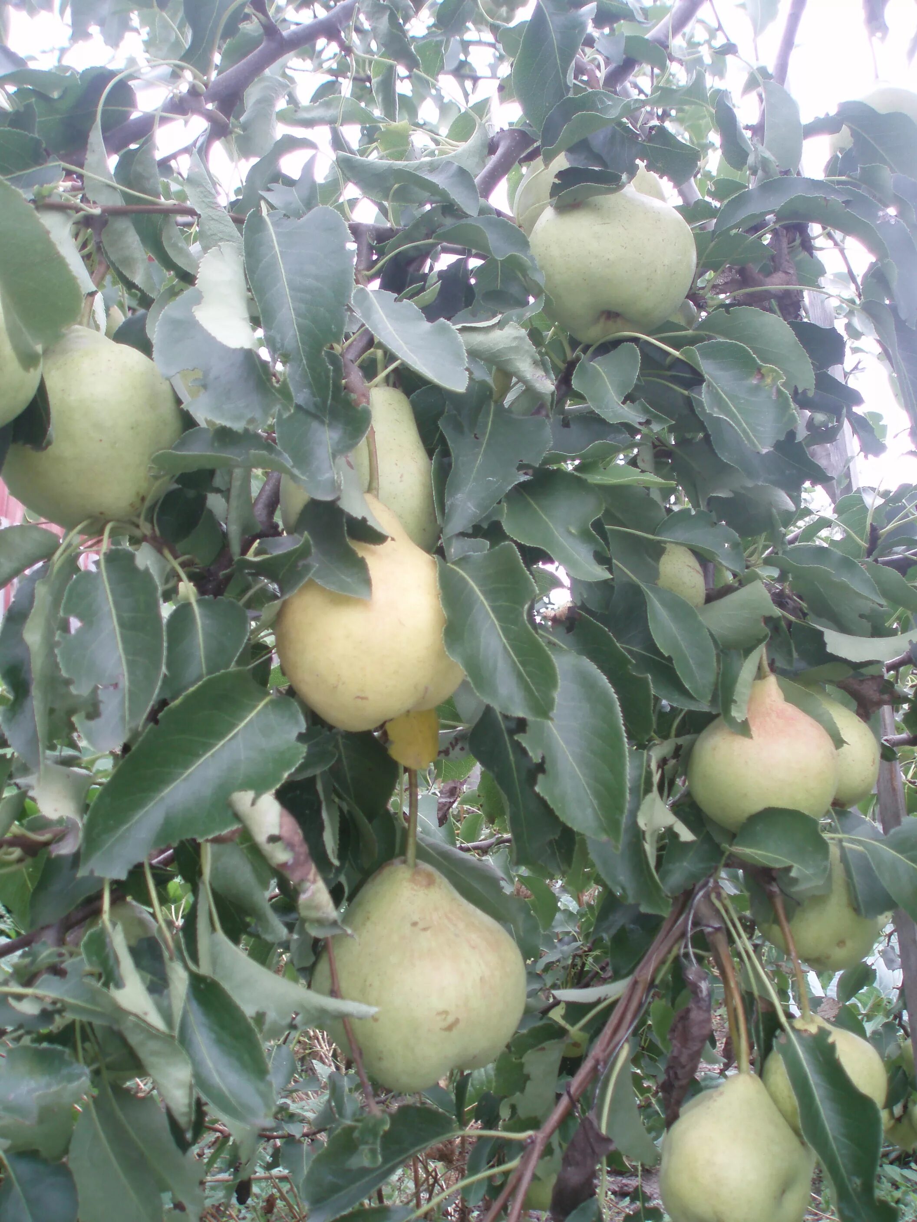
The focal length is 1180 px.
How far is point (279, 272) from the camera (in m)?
0.451
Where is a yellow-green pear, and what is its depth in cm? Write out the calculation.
Location: (424, 979)
Opposite edges: (388, 864), (454, 1067)
Size in the image = sqrt((454 - 388)**2 + (1067 - 864)**2) = 213 px
Actual size ~ 9.3 cm
Depth = focal length * actual size / size in the image = 1180 * 9.3 / 213 = 51.5 cm
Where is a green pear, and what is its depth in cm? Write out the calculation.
Location: (371, 637)
Opposite edges: (331, 722), (412, 541)
Size in the image = sqrt((412 - 331)**2 + (722 - 541)**2) = 198 px
Actual size ~ 7.6 cm
Depth = focal length * actual size / size in the image = 1180 * 7.6 / 198 = 45.3 cm
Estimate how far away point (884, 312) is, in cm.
65.5
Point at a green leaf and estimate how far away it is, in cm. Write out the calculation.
Location: (192, 771)
Opposite edges: (82, 864), (288, 698)
Size in the image = sqrt((288 - 82)**2 + (864 - 698)**2) = 265 px
Actual size ~ 9.6 cm
Depth = focal length * actual size / size in the image = 1180 * 9.6 / 265 = 42.7 cm
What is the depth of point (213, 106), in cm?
61.7
